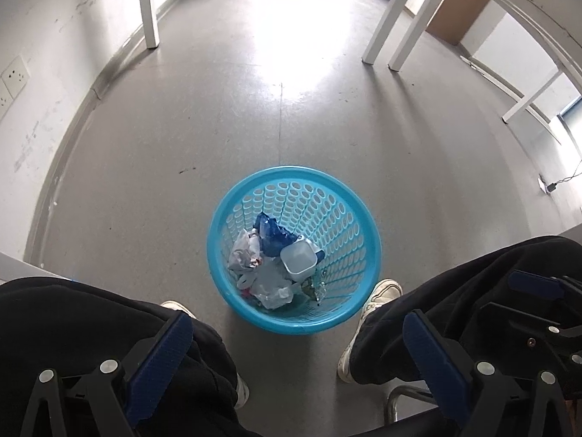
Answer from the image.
**the round blue plastic basket broader than 35 centimeters
A) No
B) Yes**
A) No

**The trash at (276, 237) — depth?
A) 24.5 centimeters
B) 48.5 centimeters**
B) 48.5 centimeters

**Do you think the round blue plastic basket or the white shoe at (386, 289) is closer to the camera?
A) the round blue plastic basket
B) the white shoe**
A) the round blue plastic basket

